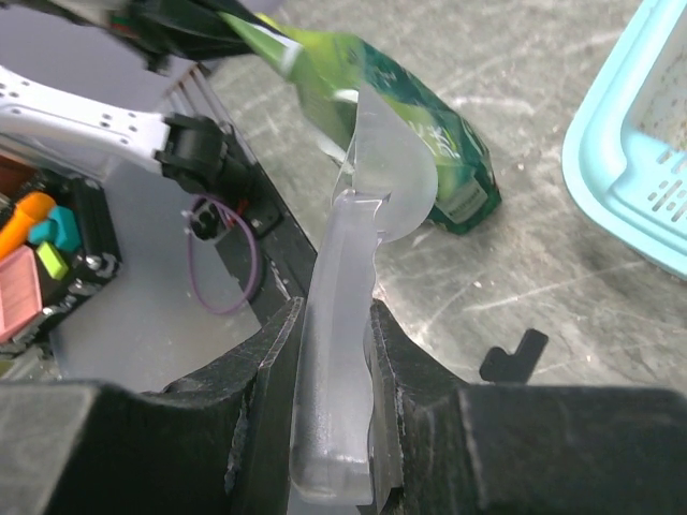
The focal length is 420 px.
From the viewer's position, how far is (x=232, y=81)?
2.379ft

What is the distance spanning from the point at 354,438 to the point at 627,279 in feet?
1.289

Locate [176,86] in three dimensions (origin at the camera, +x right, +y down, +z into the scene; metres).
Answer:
(-0.328, -0.317, 0.786)

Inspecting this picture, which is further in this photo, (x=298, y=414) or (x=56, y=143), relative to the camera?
(x=56, y=143)

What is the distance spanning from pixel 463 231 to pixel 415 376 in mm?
414

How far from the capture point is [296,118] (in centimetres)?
64.0

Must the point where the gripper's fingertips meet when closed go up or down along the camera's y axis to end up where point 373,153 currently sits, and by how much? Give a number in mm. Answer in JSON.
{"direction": "up", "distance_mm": 62}

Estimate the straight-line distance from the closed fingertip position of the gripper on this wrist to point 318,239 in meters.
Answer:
0.419

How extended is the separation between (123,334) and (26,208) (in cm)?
26.7

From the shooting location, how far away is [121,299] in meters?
0.693

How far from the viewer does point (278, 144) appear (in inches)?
25.25

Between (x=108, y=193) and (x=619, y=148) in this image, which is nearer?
(x=619, y=148)

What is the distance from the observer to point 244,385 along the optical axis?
0.073 m

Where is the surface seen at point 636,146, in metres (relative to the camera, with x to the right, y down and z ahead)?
(0.226, -0.087, 0.332)

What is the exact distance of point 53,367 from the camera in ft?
2.372

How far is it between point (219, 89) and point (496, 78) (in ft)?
1.540

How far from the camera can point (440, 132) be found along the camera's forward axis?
368mm

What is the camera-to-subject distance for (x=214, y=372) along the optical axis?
3.26 inches

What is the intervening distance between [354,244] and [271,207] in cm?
46.3

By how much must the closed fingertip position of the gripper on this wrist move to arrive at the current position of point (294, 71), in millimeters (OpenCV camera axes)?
(-33, -144, 137)

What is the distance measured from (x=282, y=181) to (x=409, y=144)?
45.1 cm

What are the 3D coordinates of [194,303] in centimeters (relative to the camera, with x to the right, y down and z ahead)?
(-23.2, 7.1, 62.4)

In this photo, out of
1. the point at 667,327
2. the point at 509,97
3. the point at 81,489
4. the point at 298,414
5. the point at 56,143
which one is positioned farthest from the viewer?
the point at 56,143

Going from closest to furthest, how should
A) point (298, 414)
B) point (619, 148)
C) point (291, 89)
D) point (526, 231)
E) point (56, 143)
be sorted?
point (298, 414) → point (619, 148) → point (526, 231) → point (291, 89) → point (56, 143)

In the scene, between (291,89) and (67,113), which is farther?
(291,89)

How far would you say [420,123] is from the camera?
1.180 ft

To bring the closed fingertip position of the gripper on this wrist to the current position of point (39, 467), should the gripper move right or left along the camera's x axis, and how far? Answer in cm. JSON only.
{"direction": "left", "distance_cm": 1.7}
